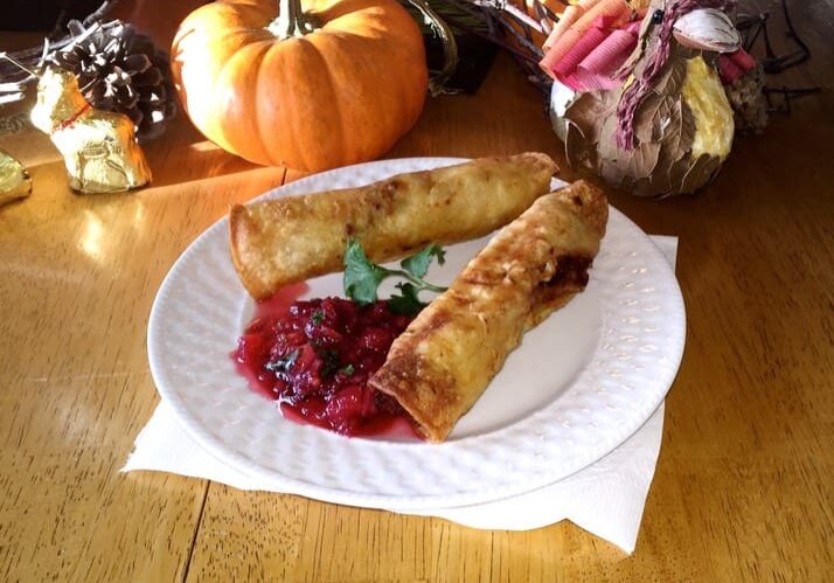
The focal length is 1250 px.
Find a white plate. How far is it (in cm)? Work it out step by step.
Location: (494, 438)
Edges: (158, 382), (676, 368)
Size in pixels = sqrt((676 - 158)**2 + (382 - 368)**2) = 518 px
Actual size ~ 19.4 cm
Distance = focal length * actual size / size in pixels = 1250 * 19.4 / 518 = 46.8 cm
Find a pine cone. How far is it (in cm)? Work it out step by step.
Location: (120, 74)
Edges: (68, 26), (171, 117)
Size in pixels = sqrt((171 - 68)**2 + (117 - 26)**2) = 137 px
Actual size ~ 6.7 cm
Distance = focal length * actual size / size in pixels = 1250 * 6.7 / 137 = 61.1 cm
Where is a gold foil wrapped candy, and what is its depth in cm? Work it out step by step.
Location: (89, 137)
Edges: (39, 80), (133, 187)
Size in pixels = sqrt((133 - 39)**2 + (187 - 80)**2) = 142 px
Actual size ~ 6.6 cm
Distance = focal length * actual size / size in pixels = 1250 * 6.6 / 142 = 58.1 cm
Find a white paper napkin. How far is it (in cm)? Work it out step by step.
Location: (556, 502)
Edges: (131, 460), (650, 484)
Size in pixels = sqrt((650 - 131)**2 + (484 - 460)**2) = 520 px
Actual size ~ 18.6 cm
Distance = focal length * actual size / size in pixels = 1250 * 18.6 / 520 = 44.7 cm
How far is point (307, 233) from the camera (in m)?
0.517
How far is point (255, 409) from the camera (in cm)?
46.3
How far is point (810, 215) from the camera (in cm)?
57.9
